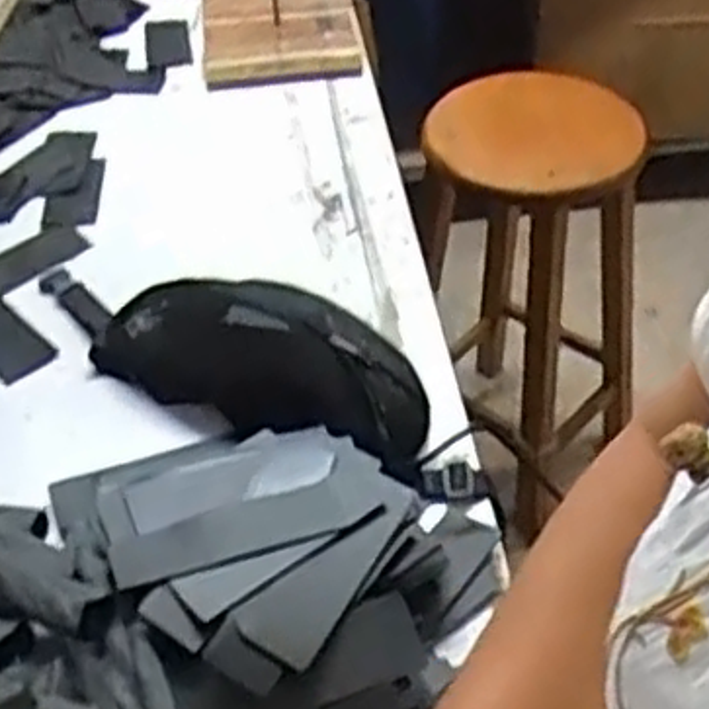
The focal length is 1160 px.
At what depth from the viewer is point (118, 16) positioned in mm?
1473

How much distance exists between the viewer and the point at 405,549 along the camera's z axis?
772mm

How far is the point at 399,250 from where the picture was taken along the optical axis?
3.800ft

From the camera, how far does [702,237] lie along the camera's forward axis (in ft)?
7.139

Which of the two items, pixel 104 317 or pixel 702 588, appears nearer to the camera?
pixel 702 588

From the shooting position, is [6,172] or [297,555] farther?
[6,172]

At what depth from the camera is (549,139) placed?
163.9cm

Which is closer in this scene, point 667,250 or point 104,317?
point 104,317

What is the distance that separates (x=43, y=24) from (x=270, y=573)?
93.8 cm

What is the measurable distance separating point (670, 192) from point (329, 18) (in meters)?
0.926

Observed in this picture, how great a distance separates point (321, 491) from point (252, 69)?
712 mm

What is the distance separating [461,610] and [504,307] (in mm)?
1165

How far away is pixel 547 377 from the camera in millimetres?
1742

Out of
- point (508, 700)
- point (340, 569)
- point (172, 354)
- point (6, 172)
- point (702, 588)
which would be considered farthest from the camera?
point (6, 172)

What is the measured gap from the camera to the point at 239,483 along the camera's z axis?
799 millimetres

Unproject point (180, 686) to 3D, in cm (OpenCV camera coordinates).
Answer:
(-10.1, 19.3, 68.3)

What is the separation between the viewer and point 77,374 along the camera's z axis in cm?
100.2

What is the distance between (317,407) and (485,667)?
45.2 centimetres

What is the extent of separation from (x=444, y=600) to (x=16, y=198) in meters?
0.667

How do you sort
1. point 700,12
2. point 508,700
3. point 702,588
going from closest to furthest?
point 702,588 → point 508,700 → point 700,12

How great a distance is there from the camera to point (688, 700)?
27.5 cm

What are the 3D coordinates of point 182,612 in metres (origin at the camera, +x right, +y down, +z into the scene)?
(-0.105, 0.157, 0.711)

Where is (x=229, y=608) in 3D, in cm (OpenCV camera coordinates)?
(-7.6, 15.5, 71.4)
